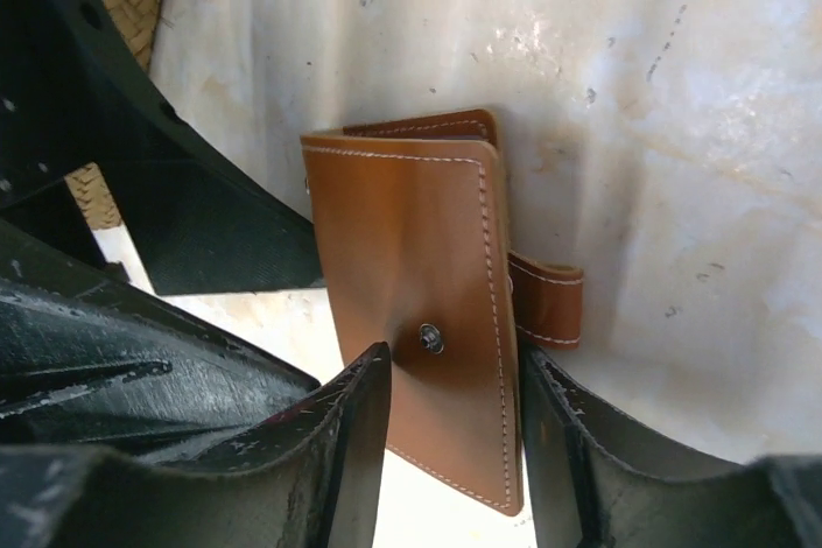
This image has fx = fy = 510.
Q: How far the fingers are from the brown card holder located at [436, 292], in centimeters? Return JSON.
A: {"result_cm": 2.5}
